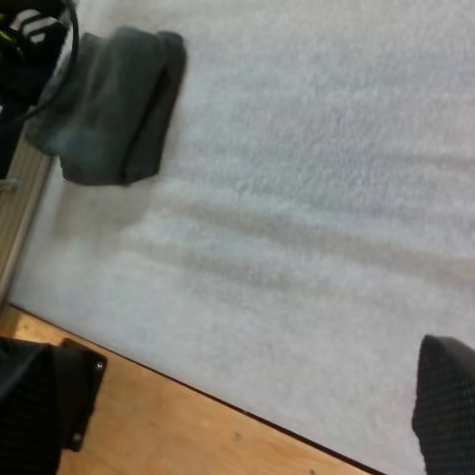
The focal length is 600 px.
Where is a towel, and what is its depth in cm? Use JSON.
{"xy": [119, 104], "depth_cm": 65.4}
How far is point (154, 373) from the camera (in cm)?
57.0
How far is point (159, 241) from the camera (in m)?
0.601
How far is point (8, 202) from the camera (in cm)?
86.2
